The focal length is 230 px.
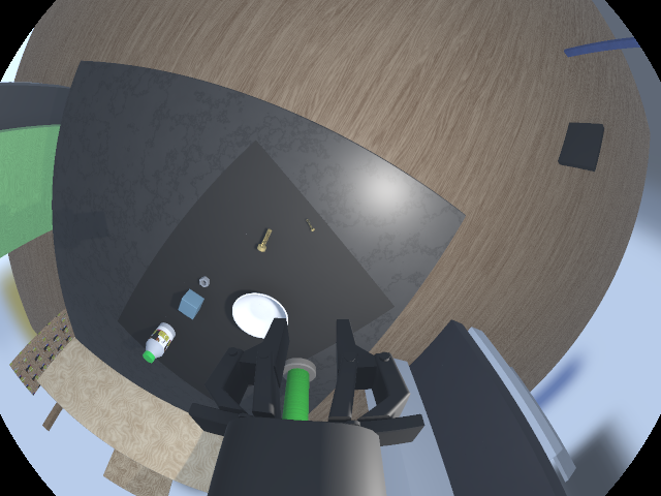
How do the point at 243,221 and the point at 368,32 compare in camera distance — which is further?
the point at 368,32

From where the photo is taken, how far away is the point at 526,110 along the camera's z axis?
0.863 m

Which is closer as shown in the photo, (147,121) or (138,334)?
(147,121)

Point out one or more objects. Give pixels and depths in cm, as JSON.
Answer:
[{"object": "cube", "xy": [190, 304], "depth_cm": 40.3}, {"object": "bolt", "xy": [262, 245], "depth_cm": 39.3}, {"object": "bottle", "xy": [158, 342], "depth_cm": 41.2}, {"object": "nut", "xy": [202, 283], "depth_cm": 42.3}, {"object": "bowl", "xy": [257, 313], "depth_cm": 45.6}]

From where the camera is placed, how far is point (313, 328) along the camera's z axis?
0.480 metres

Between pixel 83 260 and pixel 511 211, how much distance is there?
2002mm

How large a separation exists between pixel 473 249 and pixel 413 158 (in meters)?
0.657

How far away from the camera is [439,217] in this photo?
0.399 metres

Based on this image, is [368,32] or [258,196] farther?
[368,32]

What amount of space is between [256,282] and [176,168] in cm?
27.2

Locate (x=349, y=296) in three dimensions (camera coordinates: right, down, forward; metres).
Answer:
(0.038, 0.096, 0.452)

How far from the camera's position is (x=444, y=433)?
35.70 inches

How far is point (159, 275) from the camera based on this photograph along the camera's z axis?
419 mm

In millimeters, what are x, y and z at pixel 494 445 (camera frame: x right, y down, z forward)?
(785, 949, 603)

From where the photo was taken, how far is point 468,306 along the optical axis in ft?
4.411

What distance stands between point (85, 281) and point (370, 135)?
125.0cm

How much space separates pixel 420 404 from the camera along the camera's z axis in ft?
3.698

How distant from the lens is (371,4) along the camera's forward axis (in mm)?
672
